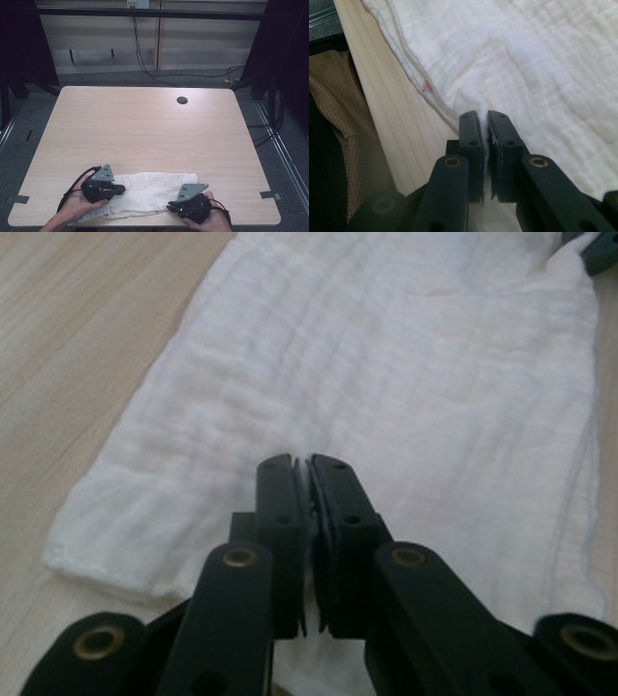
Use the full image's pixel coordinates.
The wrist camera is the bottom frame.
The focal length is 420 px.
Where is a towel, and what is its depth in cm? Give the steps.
Position in the image: (391, 356)
Edge pixels: (115, 430), (595, 430)
Span in pixels = 595 - 115 = 480 px
Physical span ≈ 15.0 cm
Distance = focal length · physical span / span in pixels = 420 · 15.0 / 480 = 13.1 cm
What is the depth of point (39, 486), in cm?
11.1
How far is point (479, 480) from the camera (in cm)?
12.1
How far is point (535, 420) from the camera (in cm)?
13.1
